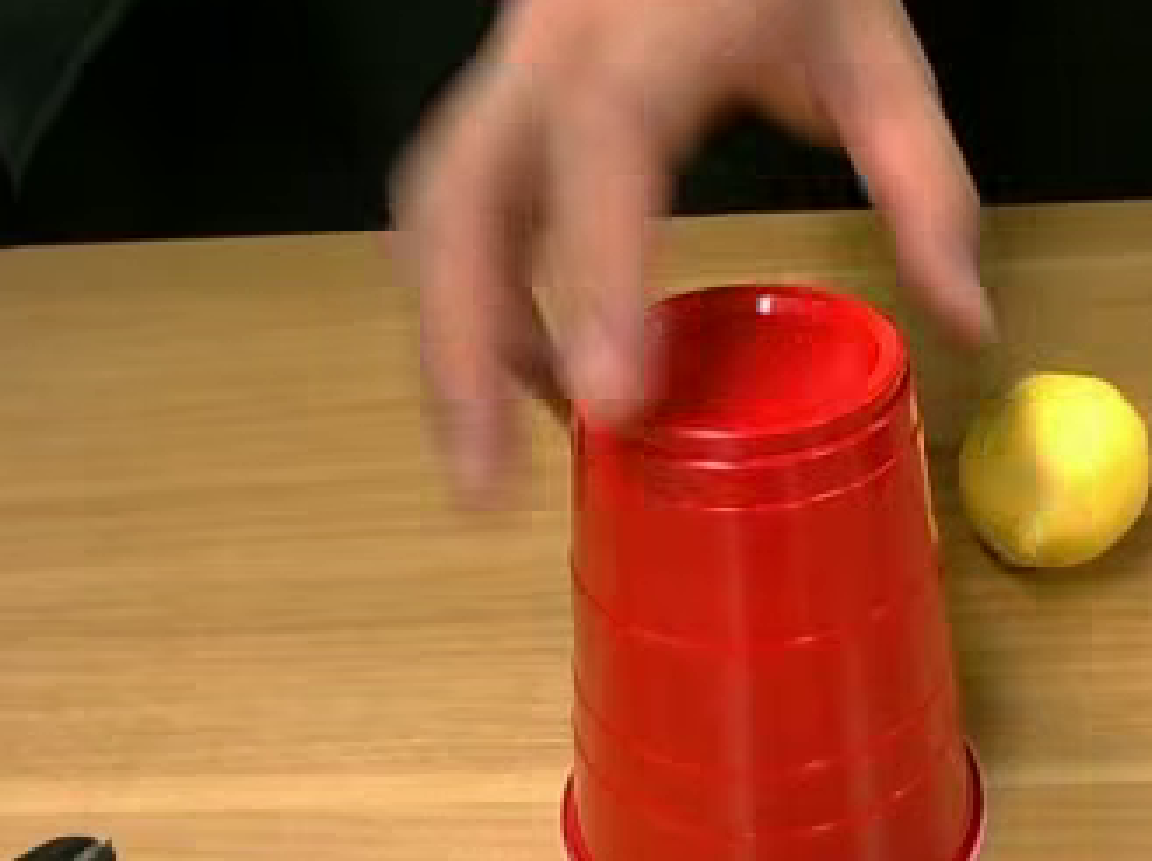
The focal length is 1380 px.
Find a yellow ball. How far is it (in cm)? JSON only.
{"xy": [1055, 474], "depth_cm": 35.5}
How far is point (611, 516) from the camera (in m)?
0.256
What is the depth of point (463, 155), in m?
0.254
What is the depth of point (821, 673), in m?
0.256
